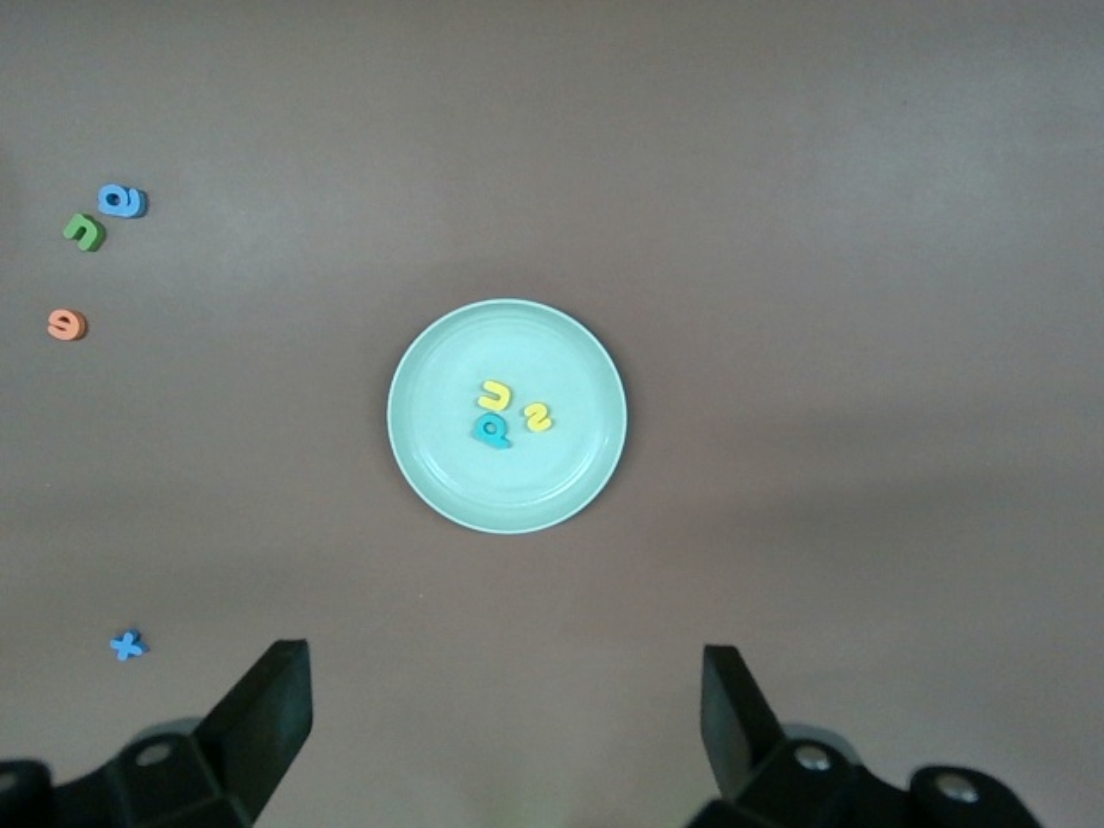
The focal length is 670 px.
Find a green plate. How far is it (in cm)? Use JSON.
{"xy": [433, 468], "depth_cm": 57.7}
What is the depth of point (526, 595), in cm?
61.0
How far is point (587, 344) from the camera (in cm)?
54.5
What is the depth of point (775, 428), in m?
0.580
